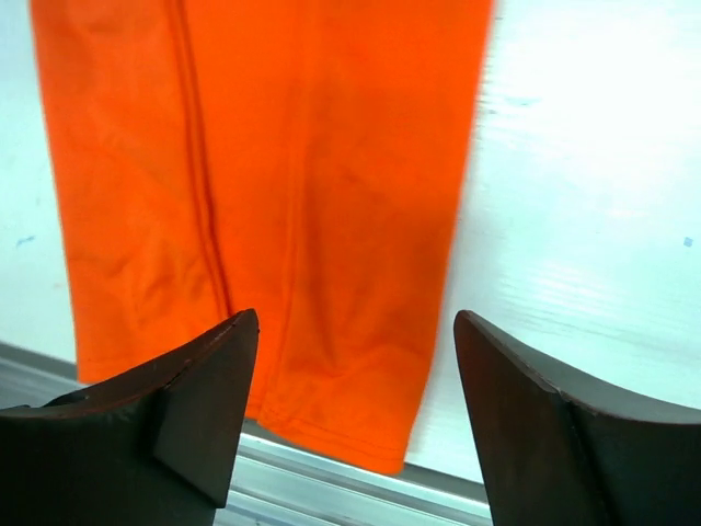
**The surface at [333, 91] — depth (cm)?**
22.1 cm.

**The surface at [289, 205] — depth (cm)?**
24.4 cm.

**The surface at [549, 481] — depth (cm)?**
7.7 cm.

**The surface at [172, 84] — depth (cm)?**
24.0 cm.

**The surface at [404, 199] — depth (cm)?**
22.8 cm.

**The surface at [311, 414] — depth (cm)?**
26.4 cm.

